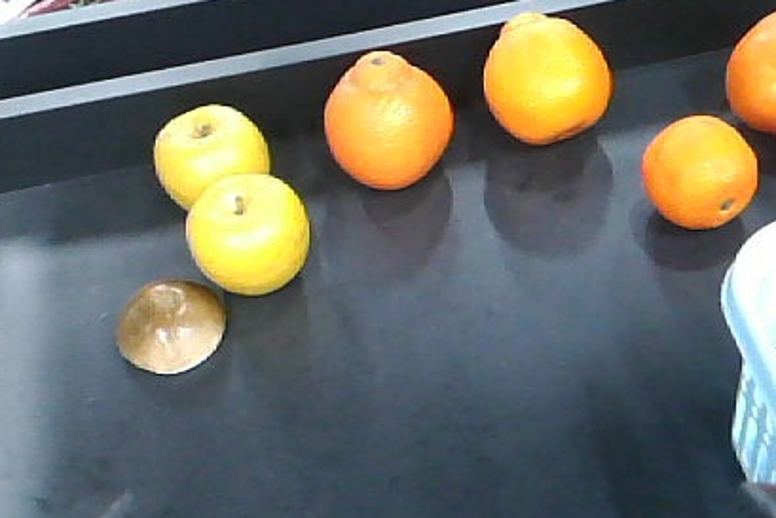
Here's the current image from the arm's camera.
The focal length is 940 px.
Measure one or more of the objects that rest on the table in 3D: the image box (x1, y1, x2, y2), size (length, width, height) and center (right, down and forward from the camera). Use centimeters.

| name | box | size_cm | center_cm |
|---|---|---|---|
| yellow apple | [186, 173, 311, 296] | [7.7, 6.5, 6.6] | [-9.2, -0.7, 65.2] |
| orange fruit | [641, 114, 759, 230] | [6.4, 6.2, 7.0] | [21.1, -4.8, 64.0] |
| brown mushroom | [116, 279, 226, 376] | [6.3, 5.8, 2.7] | [-14.4, 4.7, 63.7] |

